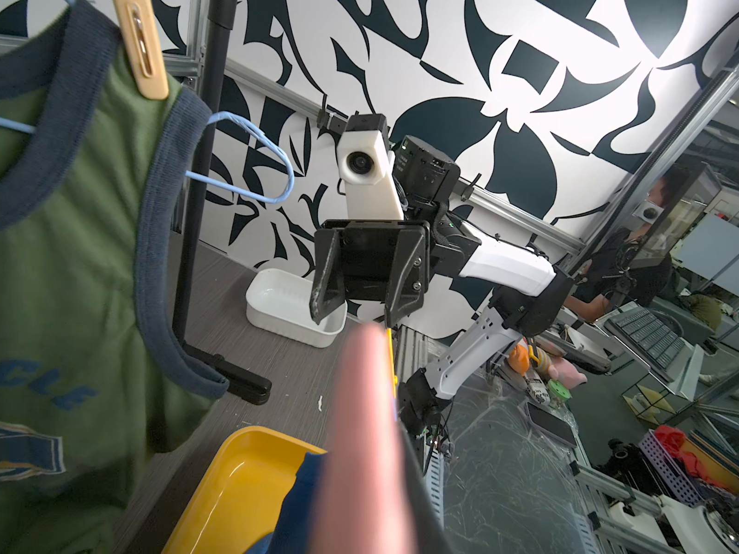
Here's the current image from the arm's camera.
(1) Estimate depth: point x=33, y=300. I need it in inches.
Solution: 7.7
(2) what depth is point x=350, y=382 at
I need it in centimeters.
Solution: 8.7
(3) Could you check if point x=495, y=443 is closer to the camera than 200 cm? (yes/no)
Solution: Yes
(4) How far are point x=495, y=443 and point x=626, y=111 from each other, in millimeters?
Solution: 760
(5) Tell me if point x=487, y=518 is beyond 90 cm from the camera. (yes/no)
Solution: No
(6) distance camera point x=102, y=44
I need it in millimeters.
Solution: 143
